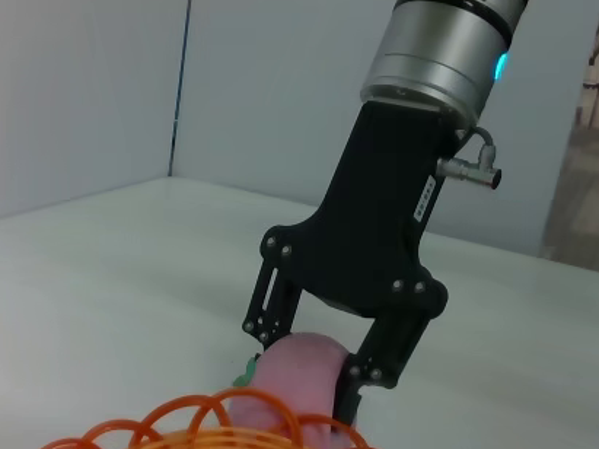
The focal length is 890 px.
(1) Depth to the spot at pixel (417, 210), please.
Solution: approx. 38.6 centimeters
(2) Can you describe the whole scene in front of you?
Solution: A robot arm with a black two-fingered gripper reaches down over a plain white surface and grips a round pink object that has a bit of green on it. Orange loops, like the rim of a basket, show along the bottom in the foreground. Pale, plain walls or panels stand behind the surface.
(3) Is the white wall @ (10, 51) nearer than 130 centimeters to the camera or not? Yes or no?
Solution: yes
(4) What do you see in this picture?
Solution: A black and silver robotic gripper is holding a round pink object with a bit of green, just behind the looped rim of something orange.
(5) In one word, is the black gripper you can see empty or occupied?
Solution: Occupied
